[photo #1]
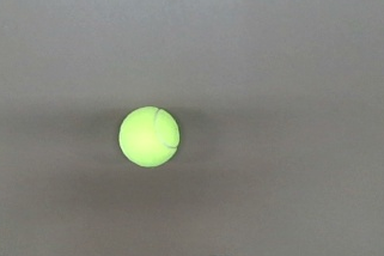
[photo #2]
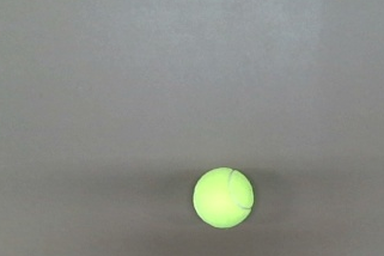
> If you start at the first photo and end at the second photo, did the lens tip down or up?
up
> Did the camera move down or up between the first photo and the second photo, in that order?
up
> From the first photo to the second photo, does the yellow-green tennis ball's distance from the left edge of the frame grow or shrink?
grow
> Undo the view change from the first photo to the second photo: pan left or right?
right
